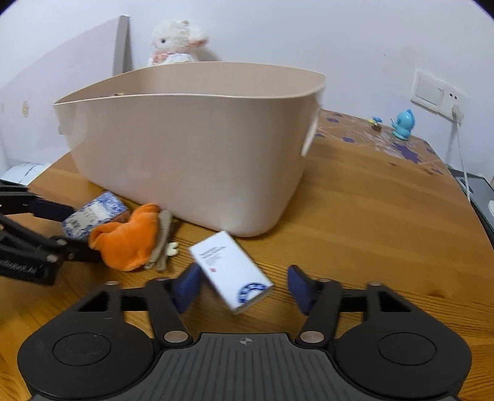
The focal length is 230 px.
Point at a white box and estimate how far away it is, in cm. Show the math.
Location: (240, 283)
Opposite edges: (211, 283), (248, 256)
Apparent span = sqrt((248 - 211)^2 + (283 - 256)^2) = 46 px
Real span: about 3.2 cm
Depth = focal length * real span / apparent span = 230 * 3.2 / 46 = 16.0 cm
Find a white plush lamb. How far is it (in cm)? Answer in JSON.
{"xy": [173, 41], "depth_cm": 39.1}
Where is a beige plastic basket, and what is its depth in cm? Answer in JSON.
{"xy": [211, 141], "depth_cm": 12.6}
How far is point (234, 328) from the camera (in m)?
0.139
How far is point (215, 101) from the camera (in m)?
0.107
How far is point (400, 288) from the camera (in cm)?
15.7
